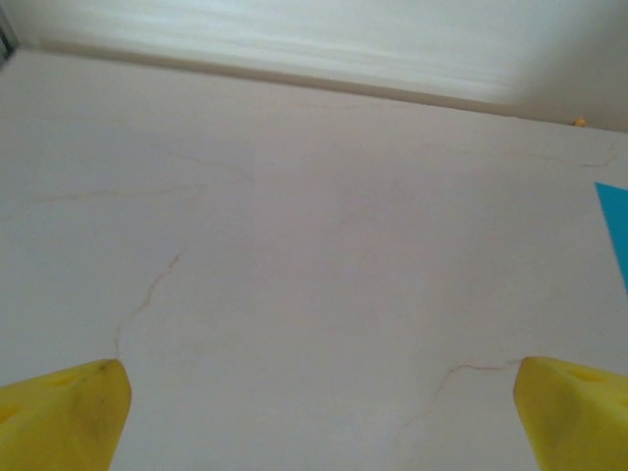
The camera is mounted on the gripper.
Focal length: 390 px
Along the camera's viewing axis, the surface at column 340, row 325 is eleven inches out.
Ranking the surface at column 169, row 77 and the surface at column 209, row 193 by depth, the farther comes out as the surface at column 169, row 77.
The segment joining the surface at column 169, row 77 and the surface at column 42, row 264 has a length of nine inches.
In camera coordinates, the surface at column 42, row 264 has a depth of ten inches.
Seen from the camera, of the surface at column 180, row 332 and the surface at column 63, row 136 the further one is the surface at column 63, row 136.
